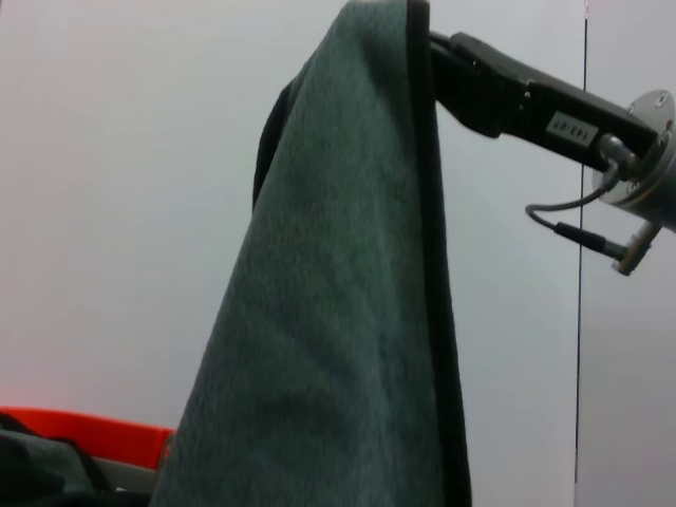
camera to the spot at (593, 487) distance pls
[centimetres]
85.6 centimetres
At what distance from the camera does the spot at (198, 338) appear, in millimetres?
506 millimetres
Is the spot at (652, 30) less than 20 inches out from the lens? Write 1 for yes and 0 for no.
0
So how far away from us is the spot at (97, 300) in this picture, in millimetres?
456 millimetres
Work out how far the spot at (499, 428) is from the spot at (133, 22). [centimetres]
57.7 centimetres
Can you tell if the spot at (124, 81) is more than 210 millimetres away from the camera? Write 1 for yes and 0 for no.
1
